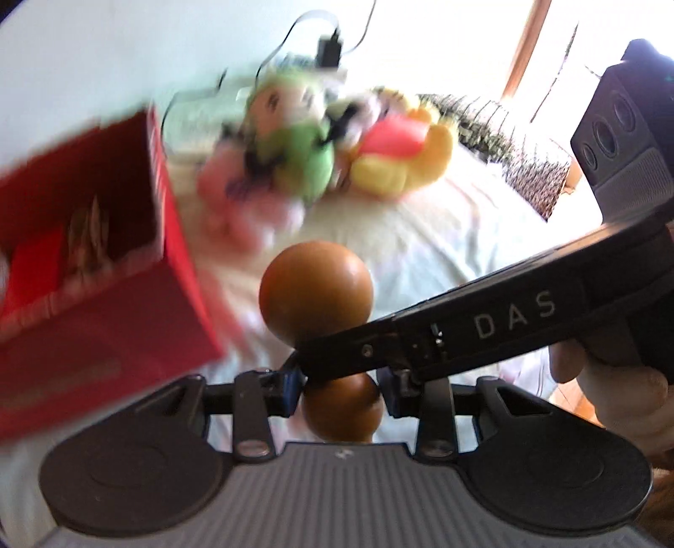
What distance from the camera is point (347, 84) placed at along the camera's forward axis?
56.9 cm

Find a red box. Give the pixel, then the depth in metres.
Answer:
[101, 290], 0.111 metres

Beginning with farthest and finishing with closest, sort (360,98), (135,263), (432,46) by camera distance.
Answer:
(432,46), (360,98), (135,263)

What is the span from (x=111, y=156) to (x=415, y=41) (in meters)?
0.903

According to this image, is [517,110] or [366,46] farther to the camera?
[517,110]

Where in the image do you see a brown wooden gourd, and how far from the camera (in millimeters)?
(316, 293), 120 millimeters

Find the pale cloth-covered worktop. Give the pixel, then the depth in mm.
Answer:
[442, 236], 339 mm

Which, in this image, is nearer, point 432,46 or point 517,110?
point 432,46

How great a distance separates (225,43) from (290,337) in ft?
2.286

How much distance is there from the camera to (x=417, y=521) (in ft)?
0.130

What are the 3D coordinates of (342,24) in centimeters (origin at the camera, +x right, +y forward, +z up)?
(-1.2, 59.8, 64.7)

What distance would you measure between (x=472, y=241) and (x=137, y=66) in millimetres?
698

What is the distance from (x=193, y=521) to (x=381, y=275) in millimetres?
269

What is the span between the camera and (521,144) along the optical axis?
0.827 meters

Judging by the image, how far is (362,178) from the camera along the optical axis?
313mm

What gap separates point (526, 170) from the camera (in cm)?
75.6

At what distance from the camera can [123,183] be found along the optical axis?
0.795ft

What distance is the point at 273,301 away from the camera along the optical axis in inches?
4.93

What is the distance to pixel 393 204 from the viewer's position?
358mm

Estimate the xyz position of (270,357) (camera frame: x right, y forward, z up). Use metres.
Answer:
(-0.059, 0.233, -0.060)
